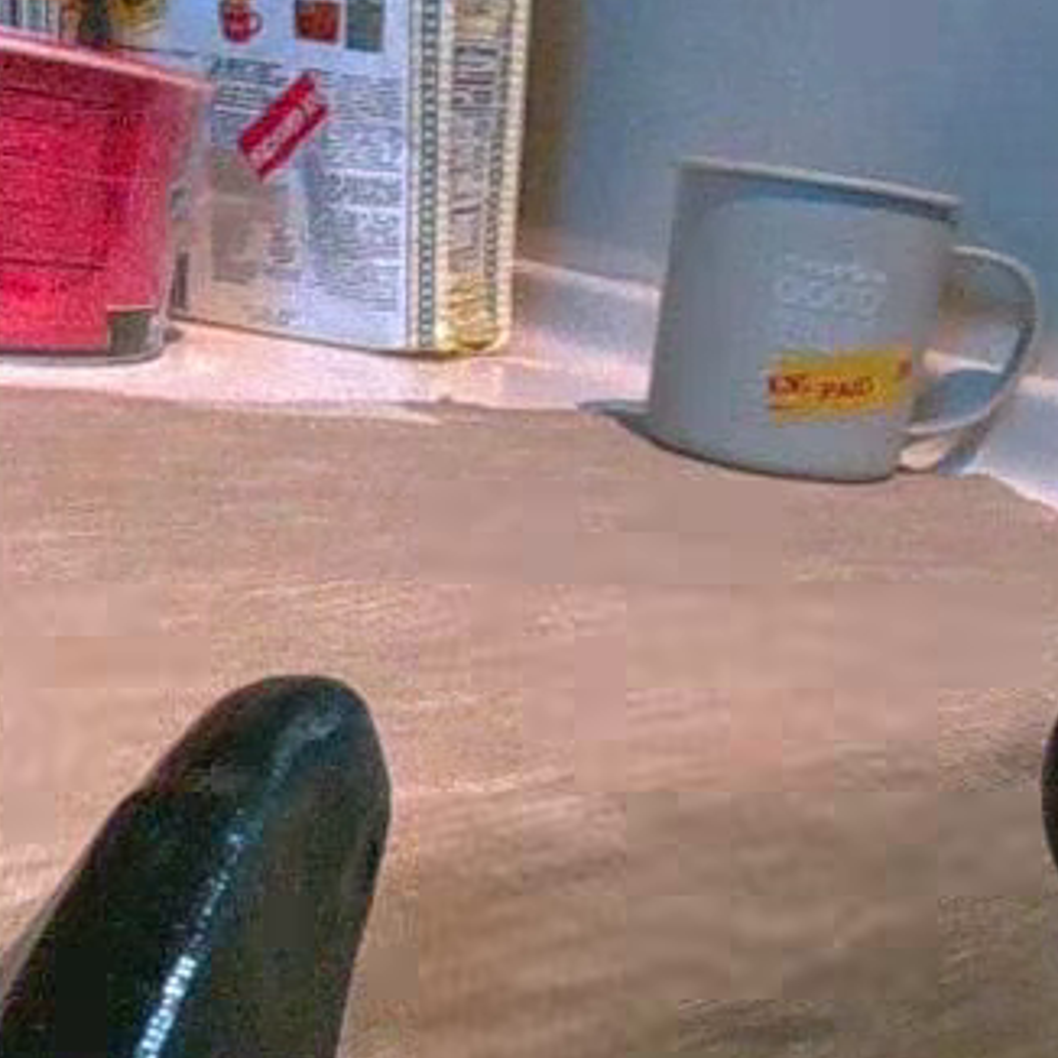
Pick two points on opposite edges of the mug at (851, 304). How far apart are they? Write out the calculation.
Actual size ≈ 7.9 cm
Opposite edges: (827, 477), (868, 184)
Apparent size = √((868 − 827)² + (477 − 184)²) = 296 px
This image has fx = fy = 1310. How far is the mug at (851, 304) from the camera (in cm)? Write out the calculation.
Depth = focal length × actual size ÷ apparent size = 1310 × 7.9 ÷ 296 = 35.0 cm
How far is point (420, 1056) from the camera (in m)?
0.147
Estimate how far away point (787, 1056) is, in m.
0.196
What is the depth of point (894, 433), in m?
0.381
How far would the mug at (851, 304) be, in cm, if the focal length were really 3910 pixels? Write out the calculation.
Depth = focal length × actual size ÷ apparent size = 3910 × 7.9 ÷ 296 = 104.4 cm
